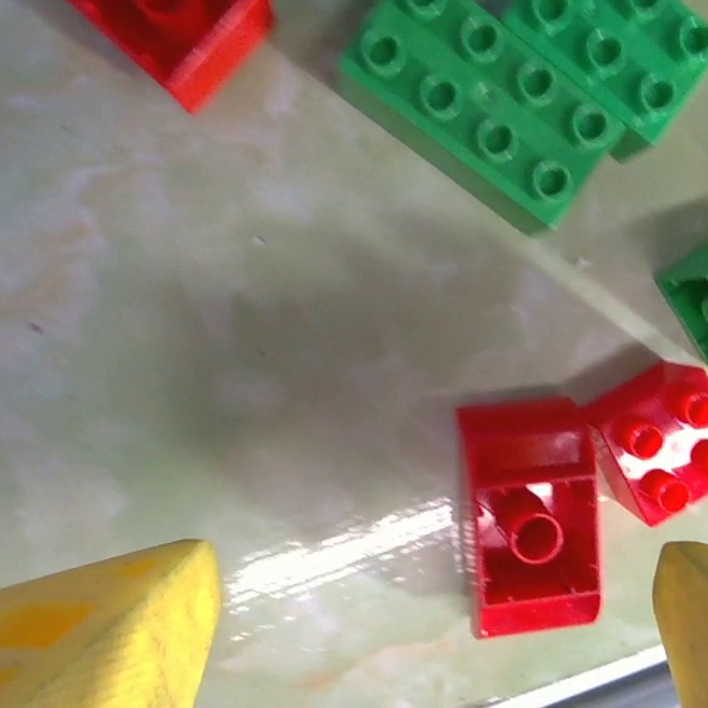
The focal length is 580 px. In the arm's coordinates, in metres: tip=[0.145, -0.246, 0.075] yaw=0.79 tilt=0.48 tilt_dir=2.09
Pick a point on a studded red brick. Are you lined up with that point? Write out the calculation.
Studded red brick: pixel (670, 443)
Spot straight below the gripper: (404, 449)
Gap right in the image ≈ 0.068 m
Gap up in the image ≈ 0.004 m
Image right, in the arm's axes = (cos(yaw), sin(yaw)) = (cos(0.79), sin(0.79)) = (0.704, 0.710)
Image up, in the arm's axes = (-sin(yaw), cos(yaw)) = (-0.710, 0.704)
Move = gap right × image right + gap up × image up = 0.068 × (0.704, 0.710) + 0.004 × (-0.710, 0.704) = (0.045, 0.051) m
New position = tip + move = (0.145, -0.246) + (0.045, 0.051) = (0.190, -0.195) m
Distance to move = √(0.045² + 0.051²) = 0.068 m
Lined up (within 0.02 m)? 0.068 ≥ 0.02, so no
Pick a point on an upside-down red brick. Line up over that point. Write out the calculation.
Upside-down red brick: pixel (530, 516)
Spot straight below the gripper: (404, 449)
Gap right in the image ≈ 0.029 m
Gap up in the image ≈ -0.012 m
Image right, in the arm's axes = (cos(yaw), sin(yaw)) = (cos(0.79), sin(0.79)) = (0.704, 0.710)
Image up, in the arm's axes = (-sin(yaw), cos(yaw)) = (-0.710, 0.704)
Move = gap right × image right + gap up × image up = 0.029 × (0.704, 0.710) + (-0.012) × (-0.710, 0.704) = (0.029, 0.012) m
New position = tip + move = (0.145, -0.246) + (0.029, 0.012) = (0.174, -0.234) m
Distance to move = √(0.029² + 0.012²) = 0.031 m
Lined up already (within 0.02 m)? 0.031 ≥ 0.02, so no
